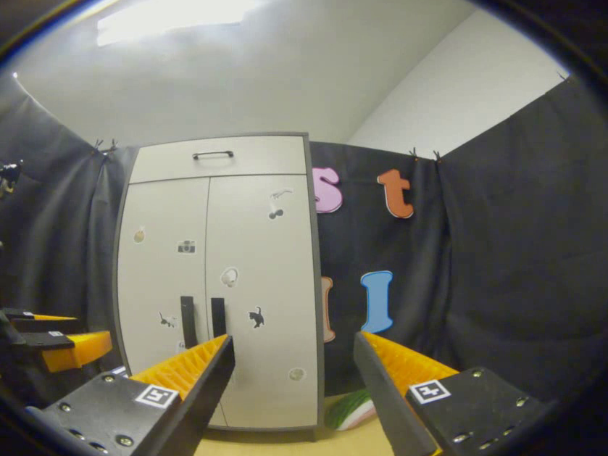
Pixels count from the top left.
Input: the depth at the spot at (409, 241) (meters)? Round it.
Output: 1.06
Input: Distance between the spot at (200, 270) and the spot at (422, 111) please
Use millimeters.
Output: 1885
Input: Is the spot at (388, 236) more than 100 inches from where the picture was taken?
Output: no
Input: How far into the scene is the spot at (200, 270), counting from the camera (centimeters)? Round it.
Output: 50
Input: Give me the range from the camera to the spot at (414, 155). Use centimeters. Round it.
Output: 122
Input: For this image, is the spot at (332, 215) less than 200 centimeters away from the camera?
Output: yes
